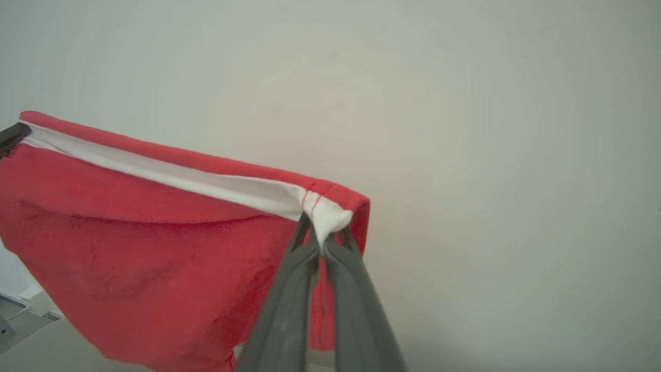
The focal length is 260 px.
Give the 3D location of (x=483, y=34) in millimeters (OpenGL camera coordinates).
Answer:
(178, 176, -305)

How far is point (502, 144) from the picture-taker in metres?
0.299

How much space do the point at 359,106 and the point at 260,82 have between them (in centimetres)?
14.4

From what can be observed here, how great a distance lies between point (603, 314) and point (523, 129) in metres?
0.285

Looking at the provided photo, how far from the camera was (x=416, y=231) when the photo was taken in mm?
365

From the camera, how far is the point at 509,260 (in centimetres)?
33.7

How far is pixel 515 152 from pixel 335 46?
0.254 metres

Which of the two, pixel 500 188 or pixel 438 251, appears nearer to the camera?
pixel 500 188

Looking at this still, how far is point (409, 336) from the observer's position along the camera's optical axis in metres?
0.429

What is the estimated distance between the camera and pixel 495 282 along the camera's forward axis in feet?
1.157

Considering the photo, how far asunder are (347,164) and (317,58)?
14.1 centimetres

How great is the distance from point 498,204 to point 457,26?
0.221m

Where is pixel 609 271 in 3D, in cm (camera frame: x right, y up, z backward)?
(35.3, -10.7, -30.2)

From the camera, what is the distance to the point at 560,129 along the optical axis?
277mm

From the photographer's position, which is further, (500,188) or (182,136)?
(182,136)

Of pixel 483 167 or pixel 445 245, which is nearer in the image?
pixel 483 167

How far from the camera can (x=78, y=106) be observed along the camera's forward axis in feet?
1.667

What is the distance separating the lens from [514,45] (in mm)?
293

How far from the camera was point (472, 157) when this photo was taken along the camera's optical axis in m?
0.313

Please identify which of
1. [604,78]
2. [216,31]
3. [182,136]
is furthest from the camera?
[182,136]

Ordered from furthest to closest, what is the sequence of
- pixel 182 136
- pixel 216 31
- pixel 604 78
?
pixel 182 136, pixel 216 31, pixel 604 78

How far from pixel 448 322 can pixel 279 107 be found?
423 millimetres

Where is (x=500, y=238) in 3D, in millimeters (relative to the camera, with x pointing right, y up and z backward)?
(224, -68, -332)
